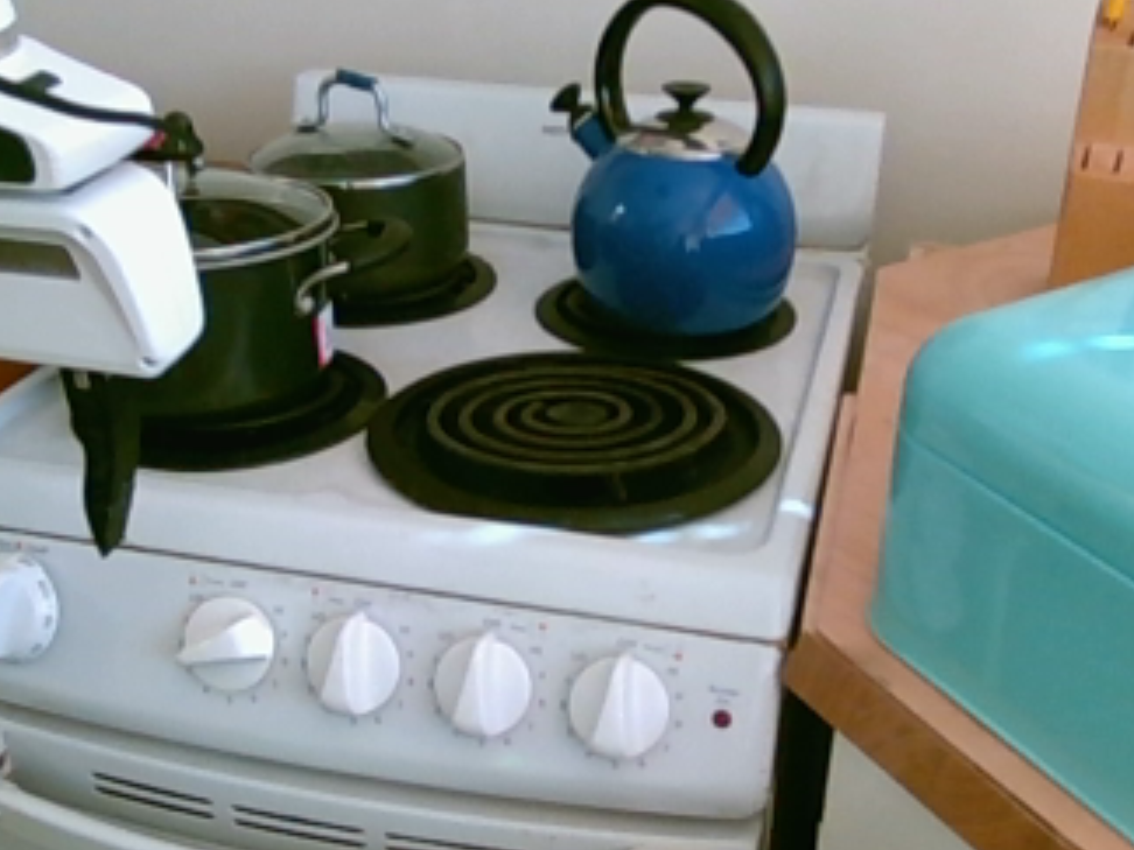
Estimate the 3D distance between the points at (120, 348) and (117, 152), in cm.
7.4
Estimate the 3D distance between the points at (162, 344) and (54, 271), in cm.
4.8
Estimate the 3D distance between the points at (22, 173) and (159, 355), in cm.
8.2
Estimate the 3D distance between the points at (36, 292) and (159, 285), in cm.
5.0
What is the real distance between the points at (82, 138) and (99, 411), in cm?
11.9
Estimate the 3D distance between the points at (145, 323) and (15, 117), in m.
0.08
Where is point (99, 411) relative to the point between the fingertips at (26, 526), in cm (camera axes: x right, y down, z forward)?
5.4, -4.8, -5.9
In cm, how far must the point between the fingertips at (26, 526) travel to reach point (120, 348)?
13.4
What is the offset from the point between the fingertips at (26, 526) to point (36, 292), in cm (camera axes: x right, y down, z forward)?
4.1, -9.2, -9.0
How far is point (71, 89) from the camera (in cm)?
50.6
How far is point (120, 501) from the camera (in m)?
0.60
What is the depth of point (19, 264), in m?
0.52
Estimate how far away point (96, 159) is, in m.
0.49
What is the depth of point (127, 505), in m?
0.60
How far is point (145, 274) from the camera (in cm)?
51.0
